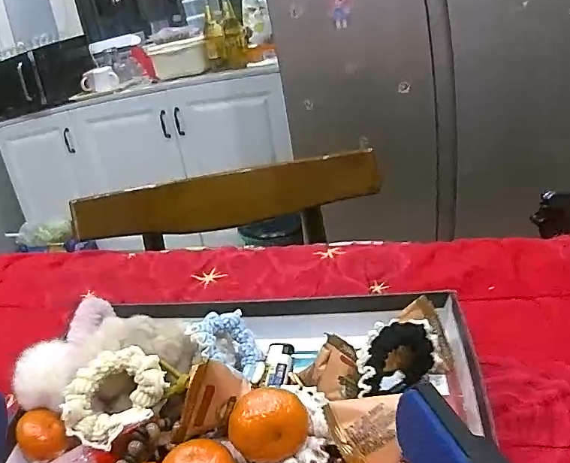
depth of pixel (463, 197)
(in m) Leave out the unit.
1.185

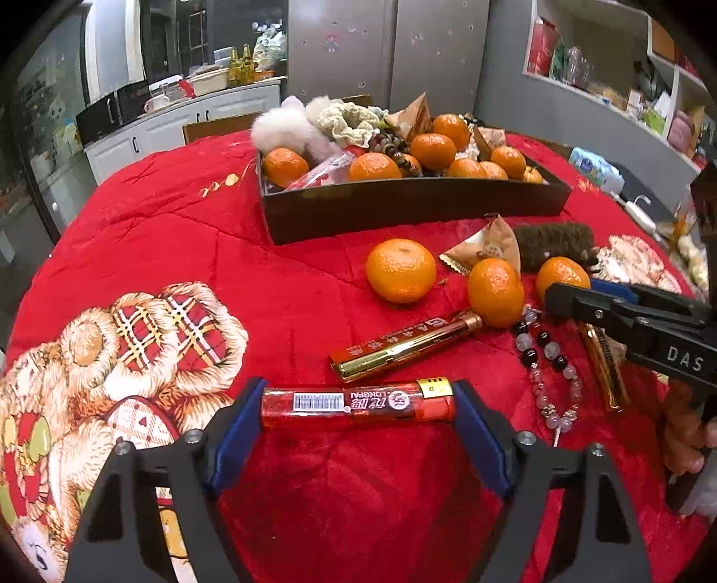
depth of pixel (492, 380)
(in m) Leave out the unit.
0.123

